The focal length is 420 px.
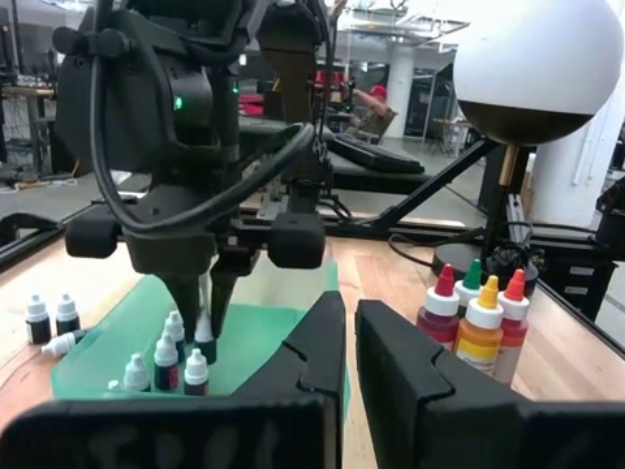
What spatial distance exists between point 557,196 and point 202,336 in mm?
3887

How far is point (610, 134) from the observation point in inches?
129.98

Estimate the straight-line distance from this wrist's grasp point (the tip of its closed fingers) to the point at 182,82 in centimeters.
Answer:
18.1

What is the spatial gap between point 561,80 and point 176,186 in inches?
23.72

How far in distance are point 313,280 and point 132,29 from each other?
0.436 meters

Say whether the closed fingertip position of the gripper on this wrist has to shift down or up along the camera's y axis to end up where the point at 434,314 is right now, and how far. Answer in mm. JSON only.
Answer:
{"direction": "down", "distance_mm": 49}

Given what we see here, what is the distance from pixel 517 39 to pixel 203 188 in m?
0.570

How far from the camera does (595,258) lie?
1.123 meters

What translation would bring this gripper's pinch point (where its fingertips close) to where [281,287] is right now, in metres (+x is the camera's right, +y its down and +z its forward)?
(-0.054, 0.054, 0.486)

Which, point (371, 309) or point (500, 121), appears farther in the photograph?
point (500, 121)

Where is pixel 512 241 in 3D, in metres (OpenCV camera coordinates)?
(0.366, 0.013, 0.767)

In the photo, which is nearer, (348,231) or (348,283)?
(348,283)

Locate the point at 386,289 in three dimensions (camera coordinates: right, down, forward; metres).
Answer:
(0.126, 0.095, 0.721)

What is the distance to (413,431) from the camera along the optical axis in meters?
0.063

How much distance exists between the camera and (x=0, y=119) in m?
3.516

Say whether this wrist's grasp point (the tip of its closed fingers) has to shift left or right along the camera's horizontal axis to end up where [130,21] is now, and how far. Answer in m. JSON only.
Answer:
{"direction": "left", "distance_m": 0.096}

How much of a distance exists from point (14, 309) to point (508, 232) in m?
0.783

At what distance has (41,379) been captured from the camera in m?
0.402

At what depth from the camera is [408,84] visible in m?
4.410

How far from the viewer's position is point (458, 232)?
40.52 inches

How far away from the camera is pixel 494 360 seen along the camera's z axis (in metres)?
0.364

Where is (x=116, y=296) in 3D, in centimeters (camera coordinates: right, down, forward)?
(-26.7, 8.5, 57.5)

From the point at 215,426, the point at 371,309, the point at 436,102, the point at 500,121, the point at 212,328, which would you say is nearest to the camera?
the point at 215,426

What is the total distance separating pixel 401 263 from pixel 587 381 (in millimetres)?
383

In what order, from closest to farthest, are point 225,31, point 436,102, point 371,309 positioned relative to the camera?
point 371,309 → point 225,31 → point 436,102

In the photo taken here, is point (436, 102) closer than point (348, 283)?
No

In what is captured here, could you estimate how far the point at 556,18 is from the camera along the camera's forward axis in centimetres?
58.8
